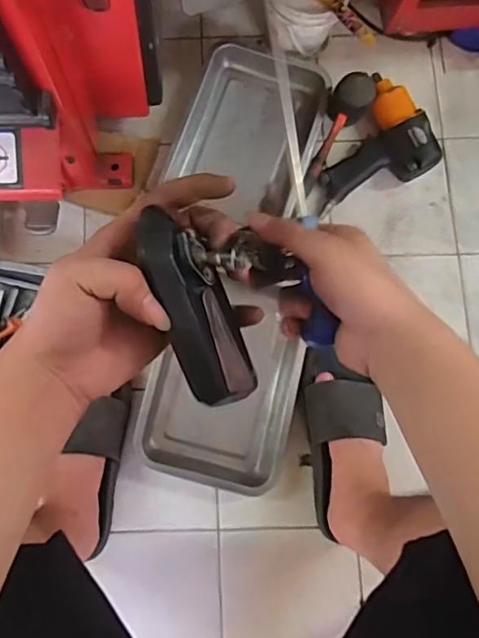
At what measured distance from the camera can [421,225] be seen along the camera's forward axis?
0.92 metres

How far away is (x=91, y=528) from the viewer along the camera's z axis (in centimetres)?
75.4

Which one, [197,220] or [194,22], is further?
[194,22]

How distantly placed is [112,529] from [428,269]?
2.064ft

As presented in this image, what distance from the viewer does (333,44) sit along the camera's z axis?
3.104 feet

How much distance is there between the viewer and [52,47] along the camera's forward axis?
55.5 centimetres

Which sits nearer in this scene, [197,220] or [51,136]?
[197,220]

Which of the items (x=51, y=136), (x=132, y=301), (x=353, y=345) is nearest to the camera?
(x=132, y=301)

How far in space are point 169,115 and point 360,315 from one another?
679mm

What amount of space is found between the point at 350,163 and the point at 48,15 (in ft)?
1.80

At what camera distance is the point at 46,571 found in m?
0.40

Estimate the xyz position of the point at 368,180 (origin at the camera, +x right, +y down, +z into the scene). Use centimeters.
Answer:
(21.6, -23.6, 93.1)

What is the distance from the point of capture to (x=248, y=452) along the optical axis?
855 millimetres

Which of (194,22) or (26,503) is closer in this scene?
(26,503)

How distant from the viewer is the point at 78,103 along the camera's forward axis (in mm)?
693

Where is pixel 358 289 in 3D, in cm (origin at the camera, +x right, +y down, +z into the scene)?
(7.3, -1.9, 34.7)

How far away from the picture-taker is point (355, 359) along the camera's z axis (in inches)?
14.58

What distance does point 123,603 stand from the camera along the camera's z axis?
2.727 ft

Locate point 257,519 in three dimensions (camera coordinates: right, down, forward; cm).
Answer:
(2.4, 29.1, 84.8)

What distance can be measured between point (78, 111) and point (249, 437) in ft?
1.76

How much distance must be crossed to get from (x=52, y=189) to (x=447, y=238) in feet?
2.08

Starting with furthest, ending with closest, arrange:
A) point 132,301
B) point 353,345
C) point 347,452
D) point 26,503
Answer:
point 347,452 > point 353,345 > point 26,503 > point 132,301

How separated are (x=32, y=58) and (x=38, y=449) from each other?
0.39 metres
